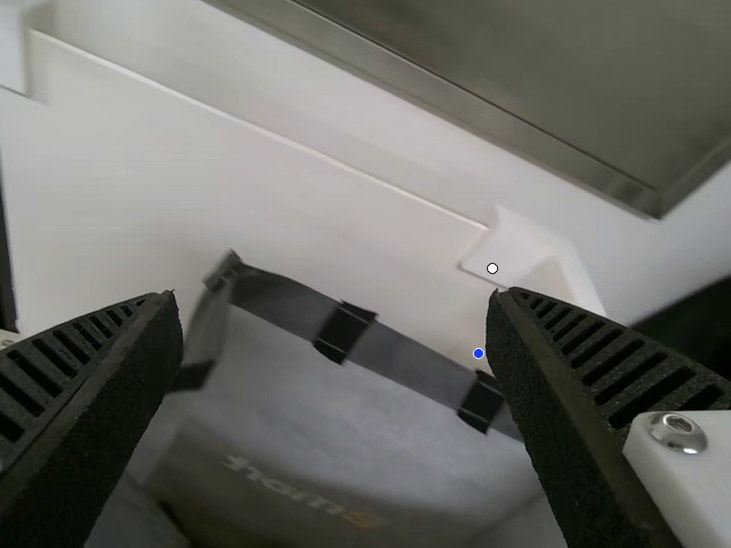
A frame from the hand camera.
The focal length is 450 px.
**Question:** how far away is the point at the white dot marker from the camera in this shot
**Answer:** 45.1 cm.

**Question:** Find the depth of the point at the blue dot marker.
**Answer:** 50.9 cm.

